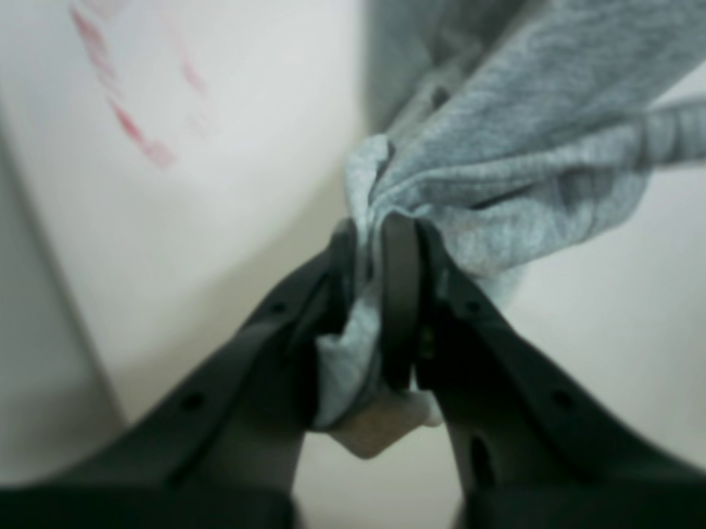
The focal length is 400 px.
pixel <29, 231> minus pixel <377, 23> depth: 0.195 meters.
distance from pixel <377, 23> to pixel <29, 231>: 0.425 meters.
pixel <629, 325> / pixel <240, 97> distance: 0.303 meters.
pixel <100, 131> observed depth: 0.388 meters.
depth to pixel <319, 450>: 0.307 meters.
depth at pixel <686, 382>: 0.195 meters.
